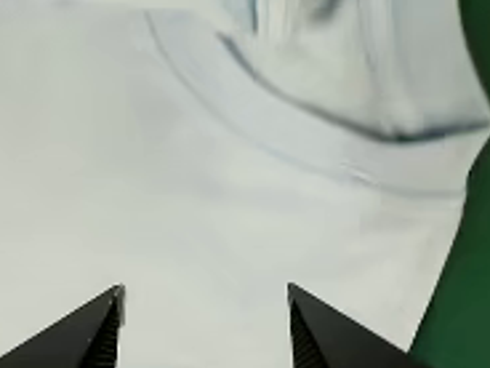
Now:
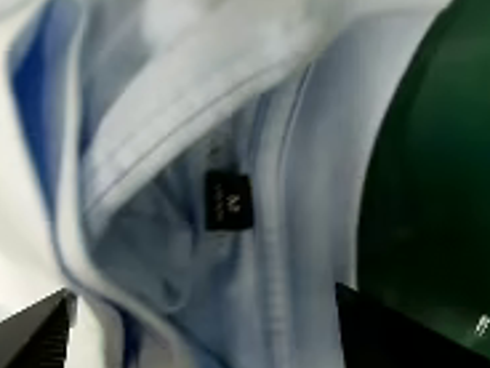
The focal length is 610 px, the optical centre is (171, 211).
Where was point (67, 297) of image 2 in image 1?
on the gripper
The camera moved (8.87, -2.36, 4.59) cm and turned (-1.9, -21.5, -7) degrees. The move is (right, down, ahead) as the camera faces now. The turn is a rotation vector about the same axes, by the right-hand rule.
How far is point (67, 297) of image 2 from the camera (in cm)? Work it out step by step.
Match in image 1: it moves with the camera, so can't triangulate
Depth by eye ≈ 16.1 cm
